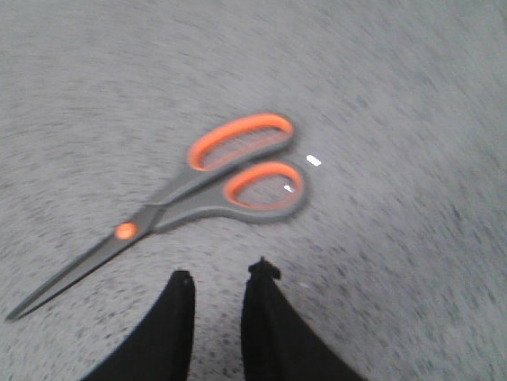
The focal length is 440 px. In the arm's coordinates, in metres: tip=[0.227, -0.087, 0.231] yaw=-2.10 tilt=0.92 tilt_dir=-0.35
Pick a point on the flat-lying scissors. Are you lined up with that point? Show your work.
Flat-lying scissors: pixel (193, 199)
Going straight down, the gripper lands at: (261, 369)
Gap right in the picture ≈ -0.037 m
Gap up in the picture ≈ 0.092 m
Picture right, in the arm's axes = (cos(yaw), sin(yaw)) = (cos(-2.10), sin(-2.10)) = (-0.505, -0.863)
Picture up, in the arm's axes = (-sin(yaw), cos(yaw)) = (0.863, -0.505)
Move = gap right · picture right + gap up · picture up = -0.037 · (-0.505, -0.863) + 0.092 · (0.863, -0.505) = (0.098, -0.015) m
Target = tip + move = (0.227, -0.087) + (0.098, -0.015) = (0.325, -0.102) m
Length of the move = √(0.098² + (-0.015)²) = 0.099 m
Lined up (within 0.02 m)? 0.099 ≥ 0.02, so no
